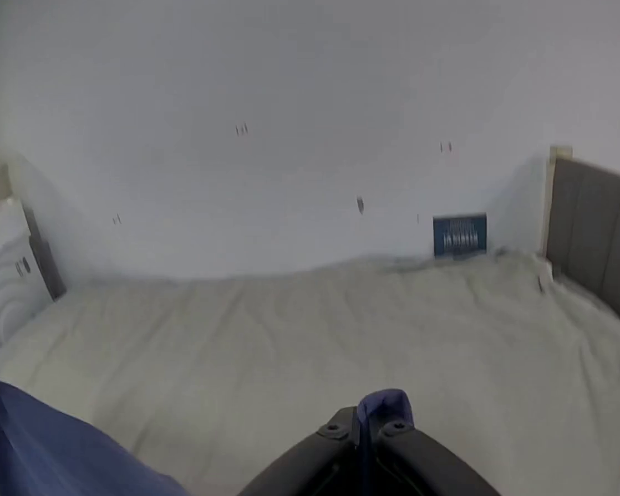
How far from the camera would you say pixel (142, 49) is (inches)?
35.3in.
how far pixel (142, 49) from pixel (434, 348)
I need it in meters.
1.283m.
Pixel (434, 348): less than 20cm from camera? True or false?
False.
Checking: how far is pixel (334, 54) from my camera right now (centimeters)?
80.9cm.
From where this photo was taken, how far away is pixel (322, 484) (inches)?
2.5in.
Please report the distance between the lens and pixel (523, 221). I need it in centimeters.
85.3cm.
